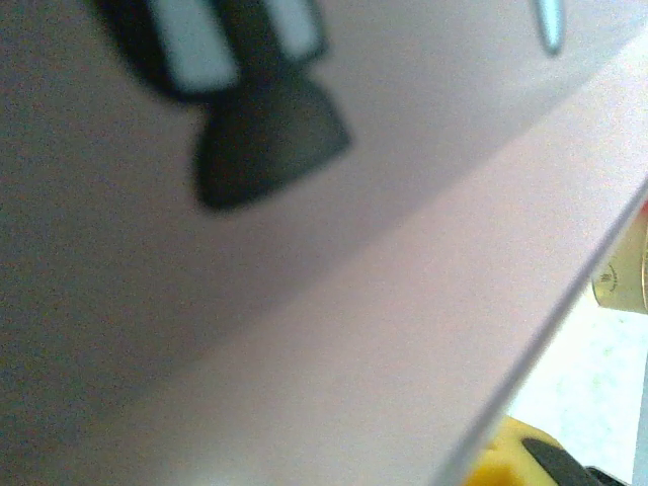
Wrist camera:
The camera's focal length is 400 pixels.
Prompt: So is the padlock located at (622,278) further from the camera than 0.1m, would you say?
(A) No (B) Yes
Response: B

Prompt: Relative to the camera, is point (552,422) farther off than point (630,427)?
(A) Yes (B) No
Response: B

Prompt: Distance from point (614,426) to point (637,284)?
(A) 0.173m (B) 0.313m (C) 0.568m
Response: A

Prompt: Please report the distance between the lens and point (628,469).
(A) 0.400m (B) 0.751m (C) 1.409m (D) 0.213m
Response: A

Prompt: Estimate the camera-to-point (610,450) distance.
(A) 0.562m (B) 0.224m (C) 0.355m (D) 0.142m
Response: C

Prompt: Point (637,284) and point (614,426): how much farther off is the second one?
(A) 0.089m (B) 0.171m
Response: A

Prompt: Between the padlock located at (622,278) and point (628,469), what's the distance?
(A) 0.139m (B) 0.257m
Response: B

